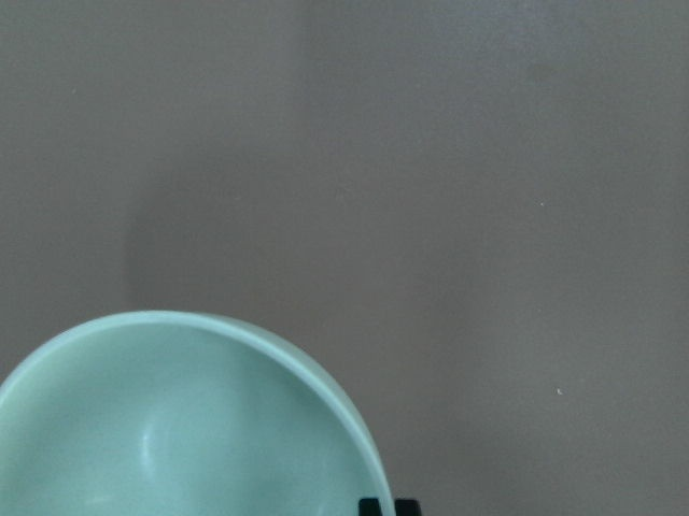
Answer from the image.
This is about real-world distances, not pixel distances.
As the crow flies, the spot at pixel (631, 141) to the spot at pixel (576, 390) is 12.1 centimetres.
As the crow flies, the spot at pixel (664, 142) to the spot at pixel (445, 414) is 16.5 centimetres.
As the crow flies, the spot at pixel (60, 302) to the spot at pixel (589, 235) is 28.4 centimetres.
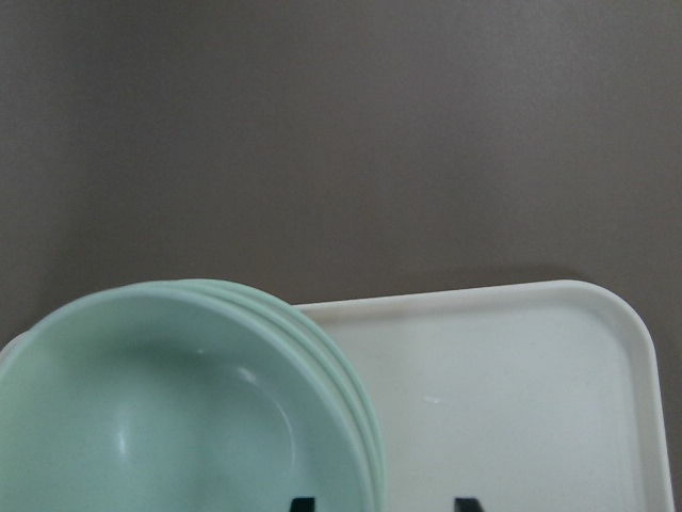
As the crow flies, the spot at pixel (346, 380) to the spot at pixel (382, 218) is 7.5 centimetres.
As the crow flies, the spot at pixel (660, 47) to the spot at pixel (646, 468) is 18.1 centimetres.
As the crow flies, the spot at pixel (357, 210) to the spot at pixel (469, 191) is 5.2 centimetres.
